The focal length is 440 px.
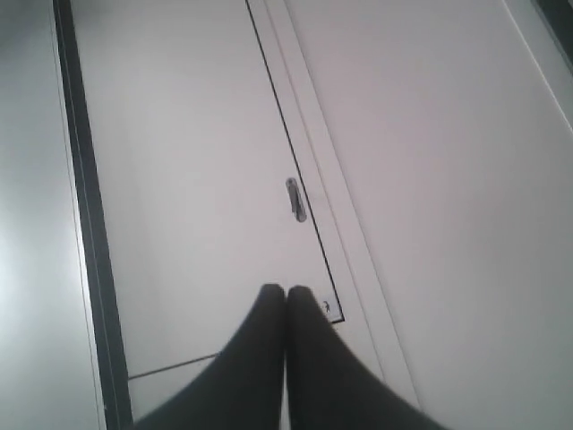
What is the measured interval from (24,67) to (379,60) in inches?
46.13

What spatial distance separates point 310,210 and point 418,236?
308 mm

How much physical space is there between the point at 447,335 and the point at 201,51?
3.691 ft

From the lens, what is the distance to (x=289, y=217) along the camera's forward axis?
1.289 m

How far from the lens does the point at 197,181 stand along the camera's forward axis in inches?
53.79

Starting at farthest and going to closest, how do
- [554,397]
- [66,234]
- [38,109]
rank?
[38,109], [66,234], [554,397]

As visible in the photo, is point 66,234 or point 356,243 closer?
point 356,243

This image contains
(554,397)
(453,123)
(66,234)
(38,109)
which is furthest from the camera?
(38,109)

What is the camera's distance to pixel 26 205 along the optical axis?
4.595 feet

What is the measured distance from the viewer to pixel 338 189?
4.180ft

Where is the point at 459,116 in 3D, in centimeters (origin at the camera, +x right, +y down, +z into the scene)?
(48.6, -22.7, 123.9)

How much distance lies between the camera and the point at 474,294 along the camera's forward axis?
1.156 m

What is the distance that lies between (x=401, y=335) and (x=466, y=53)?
809 millimetres

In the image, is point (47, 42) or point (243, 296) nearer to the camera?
point (243, 296)

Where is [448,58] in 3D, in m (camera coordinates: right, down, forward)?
(0.466, -0.398, 1.275)

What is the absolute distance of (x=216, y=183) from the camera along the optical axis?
135.2 cm

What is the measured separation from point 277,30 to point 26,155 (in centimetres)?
90.2

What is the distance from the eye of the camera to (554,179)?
1.156 meters

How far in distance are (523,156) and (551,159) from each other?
6.6 cm

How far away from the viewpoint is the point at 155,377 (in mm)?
1294

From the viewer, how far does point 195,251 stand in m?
1.327

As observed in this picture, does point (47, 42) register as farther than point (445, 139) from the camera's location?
Yes

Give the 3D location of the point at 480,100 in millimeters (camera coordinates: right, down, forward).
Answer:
(541, -268, 1234)
